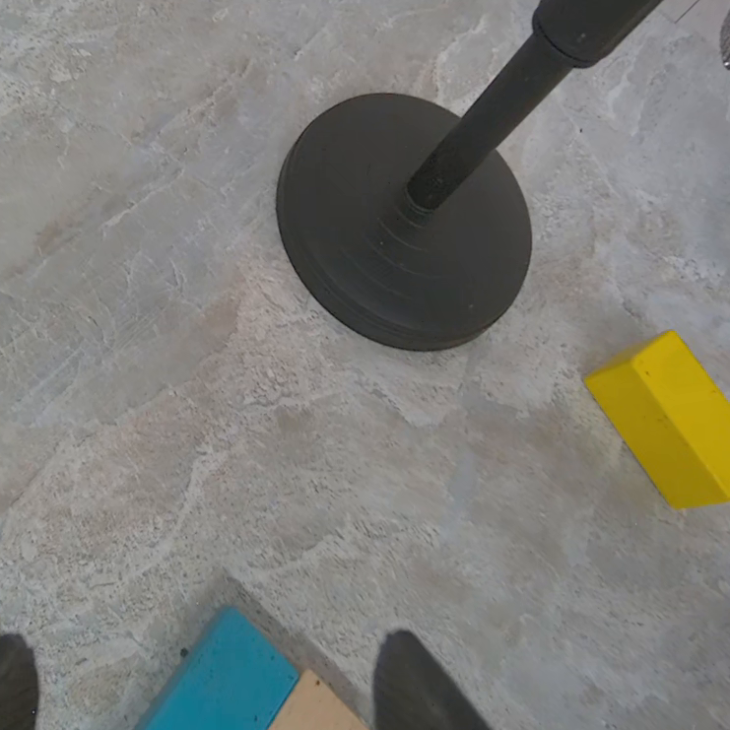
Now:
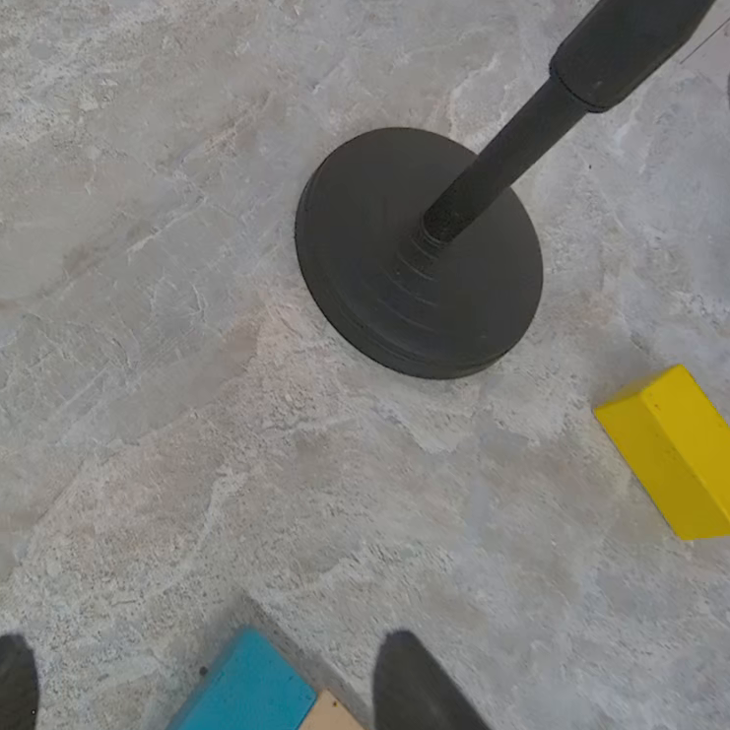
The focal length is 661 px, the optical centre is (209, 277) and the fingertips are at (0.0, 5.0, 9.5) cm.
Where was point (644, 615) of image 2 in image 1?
[635, 586]
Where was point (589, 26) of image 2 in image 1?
out of view
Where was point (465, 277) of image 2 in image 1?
[451, 245]
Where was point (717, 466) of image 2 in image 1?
[710, 433]
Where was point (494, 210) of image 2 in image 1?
[479, 174]
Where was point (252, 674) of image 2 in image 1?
[234, 654]
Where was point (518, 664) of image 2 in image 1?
[506, 638]
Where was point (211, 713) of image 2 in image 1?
[191, 695]
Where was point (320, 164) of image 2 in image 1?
[302, 132]
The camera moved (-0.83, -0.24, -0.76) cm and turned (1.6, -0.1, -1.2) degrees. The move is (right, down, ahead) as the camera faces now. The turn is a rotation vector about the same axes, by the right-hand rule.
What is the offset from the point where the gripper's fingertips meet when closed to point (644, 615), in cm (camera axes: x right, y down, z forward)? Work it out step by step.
In image 1: (635, 586)
Lens distortion: small
Without the rotation = (635, 586) rotated by (-1.6, 0.1, 1.2) degrees = (636, 618)
Shift in x = 636 − 644 = -8 px, too small to triangulate
Depth by eye ≈ 25.2 cm
Right of the camera ≈ 16.7 cm
Down from the camera ≈ 12.0 cm
From the fingertips = (right, down, depth) − fingertips = (16.7, 12.0, 25.2) − (0.0, 5.0, 9.5) = (16.7, 7.0, 15.7) cm
Between the fingers? no
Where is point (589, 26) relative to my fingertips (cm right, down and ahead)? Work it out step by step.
In image 1: out of view, so can't triangulate
Depth by eye ≈ 18.4 cm
Right of the camera ≈ 10.6 cm
Down from the camera ≈ -6.6 cm
From the fingertips = (right, down, depth) − fingertips = (10.6, -6.6, 18.4) − (0.0, 5.0, 9.5) = (10.6, -11.6, 8.9) cm
Between the fingers? no
